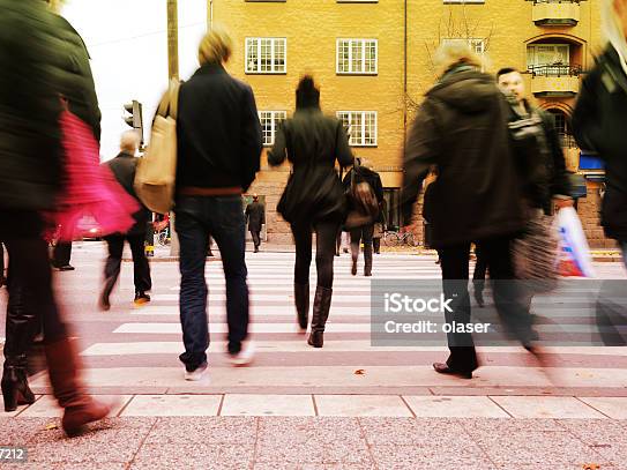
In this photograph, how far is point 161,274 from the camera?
1384 cm

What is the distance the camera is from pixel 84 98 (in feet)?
10.9

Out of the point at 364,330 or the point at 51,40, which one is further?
the point at 364,330

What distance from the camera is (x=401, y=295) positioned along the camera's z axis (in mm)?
9283

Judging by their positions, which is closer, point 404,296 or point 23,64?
point 23,64

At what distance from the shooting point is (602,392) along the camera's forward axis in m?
4.46

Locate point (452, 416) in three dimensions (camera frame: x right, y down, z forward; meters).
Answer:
(0.69, 0.90, 3.81)

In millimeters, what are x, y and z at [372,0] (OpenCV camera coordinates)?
(2589, -10307, 33616)

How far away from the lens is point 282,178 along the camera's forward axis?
34.3m

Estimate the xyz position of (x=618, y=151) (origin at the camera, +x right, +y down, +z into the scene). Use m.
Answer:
(1.38, -0.38, 3.47)

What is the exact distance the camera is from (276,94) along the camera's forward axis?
3371 cm

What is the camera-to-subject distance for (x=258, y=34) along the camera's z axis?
3339 centimetres

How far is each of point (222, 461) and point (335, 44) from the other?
32.1m

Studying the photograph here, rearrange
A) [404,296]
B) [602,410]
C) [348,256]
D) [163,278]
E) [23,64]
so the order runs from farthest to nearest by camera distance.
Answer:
[348,256]
[163,278]
[404,296]
[602,410]
[23,64]

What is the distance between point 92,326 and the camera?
23.2 feet

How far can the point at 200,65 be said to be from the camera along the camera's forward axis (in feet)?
16.2

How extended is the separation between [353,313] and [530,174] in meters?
3.88

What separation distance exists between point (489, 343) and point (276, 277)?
6.96 m

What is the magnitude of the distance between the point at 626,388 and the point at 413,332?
237 cm

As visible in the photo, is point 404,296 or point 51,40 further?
point 404,296

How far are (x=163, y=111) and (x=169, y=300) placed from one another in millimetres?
4787

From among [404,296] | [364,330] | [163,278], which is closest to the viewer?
[364,330]

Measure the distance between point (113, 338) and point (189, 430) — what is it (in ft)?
9.98
